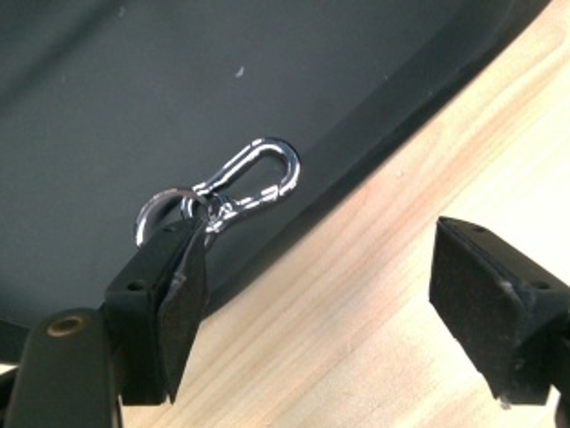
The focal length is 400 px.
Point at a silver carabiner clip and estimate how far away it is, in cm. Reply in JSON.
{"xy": [234, 209], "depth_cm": 15.2}
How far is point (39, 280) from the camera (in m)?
0.145
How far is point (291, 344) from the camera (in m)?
0.158
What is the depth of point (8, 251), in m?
0.143
